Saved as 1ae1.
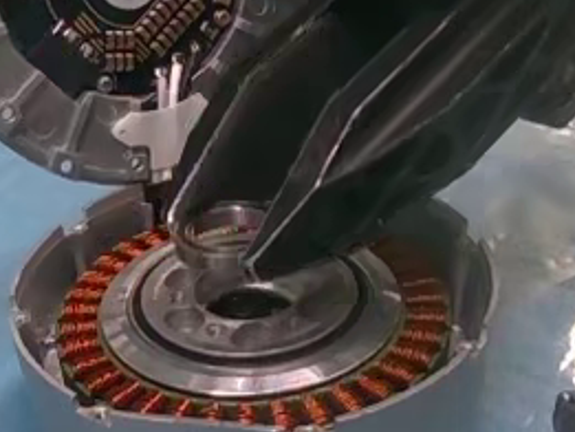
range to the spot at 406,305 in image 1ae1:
16.8 cm
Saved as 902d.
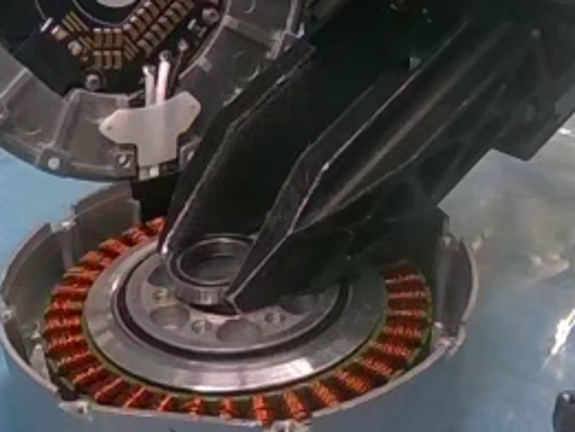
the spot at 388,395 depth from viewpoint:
14.3 cm
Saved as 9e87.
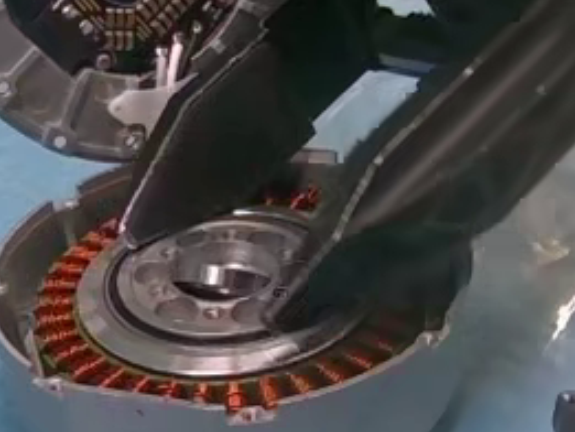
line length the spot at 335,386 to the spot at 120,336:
4.2 cm
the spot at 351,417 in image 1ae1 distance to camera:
13.6 cm
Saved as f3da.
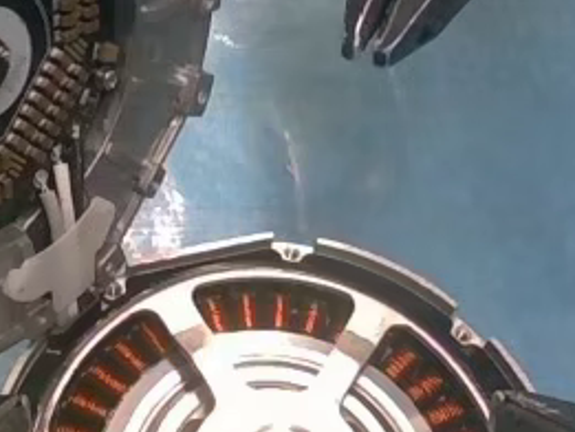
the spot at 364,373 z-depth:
15.1 cm
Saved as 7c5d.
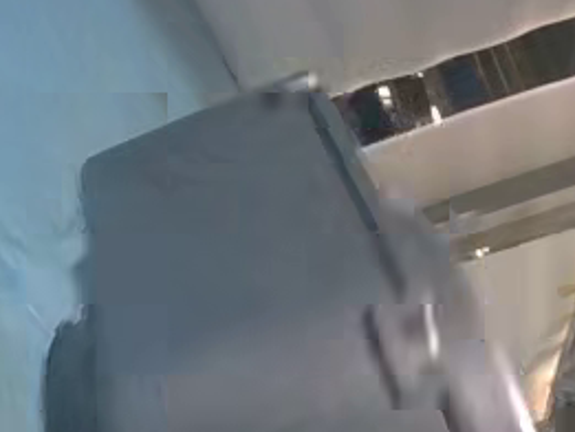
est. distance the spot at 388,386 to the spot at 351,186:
2.3 cm
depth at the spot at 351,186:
8.5 cm
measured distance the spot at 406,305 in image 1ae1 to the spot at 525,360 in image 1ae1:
5.7 cm
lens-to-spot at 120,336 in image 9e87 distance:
15.5 cm
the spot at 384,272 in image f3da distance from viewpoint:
15.8 cm
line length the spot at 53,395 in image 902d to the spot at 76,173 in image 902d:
6.8 cm
